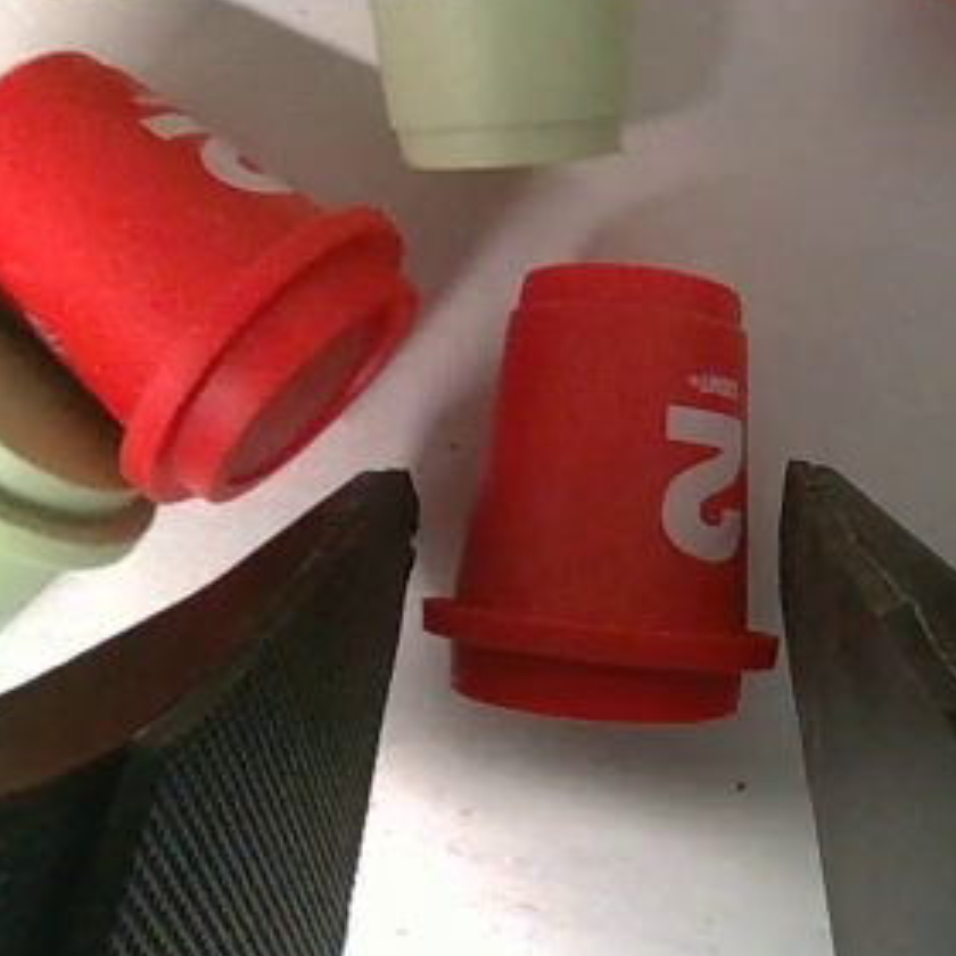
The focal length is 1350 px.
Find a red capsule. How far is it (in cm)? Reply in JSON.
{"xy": [606, 493], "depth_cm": 12.8}
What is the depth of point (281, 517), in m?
0.155
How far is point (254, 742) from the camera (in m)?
0.089
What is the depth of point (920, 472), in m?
0.158
